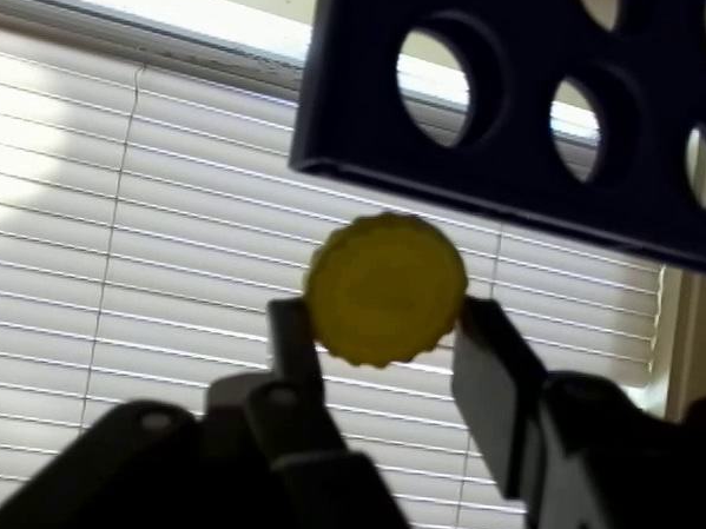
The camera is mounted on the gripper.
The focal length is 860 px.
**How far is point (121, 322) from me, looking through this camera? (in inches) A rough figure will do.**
It's about 24 in away.

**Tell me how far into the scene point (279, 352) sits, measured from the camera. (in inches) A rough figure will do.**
The camera is 6 in from point (279, 352).

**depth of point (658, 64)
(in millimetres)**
It's about 187 mm away.

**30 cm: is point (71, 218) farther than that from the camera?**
Yes.

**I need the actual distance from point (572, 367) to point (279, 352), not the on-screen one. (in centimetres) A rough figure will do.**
I'd say 66 cm.

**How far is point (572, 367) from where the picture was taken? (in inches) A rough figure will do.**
30 in or so.

